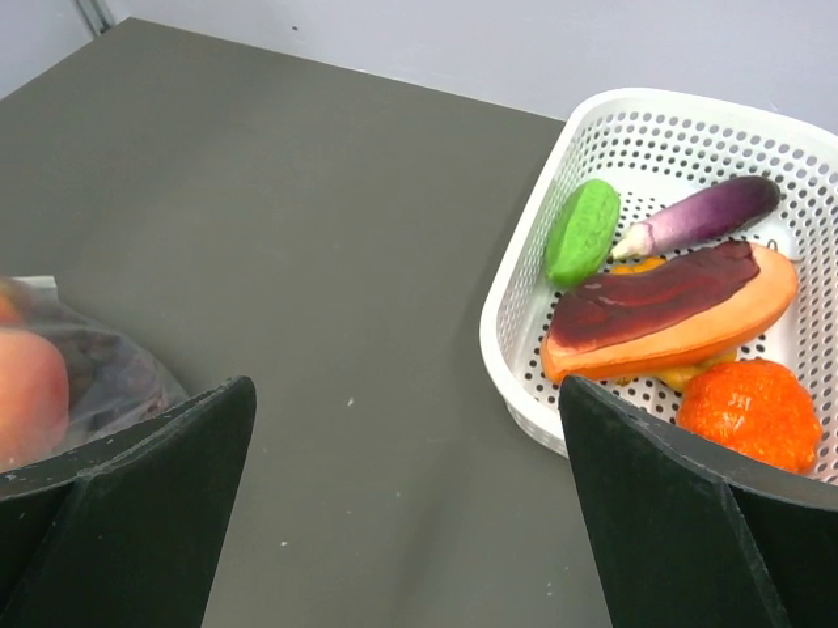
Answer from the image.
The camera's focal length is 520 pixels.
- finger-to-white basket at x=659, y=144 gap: 44.2cm
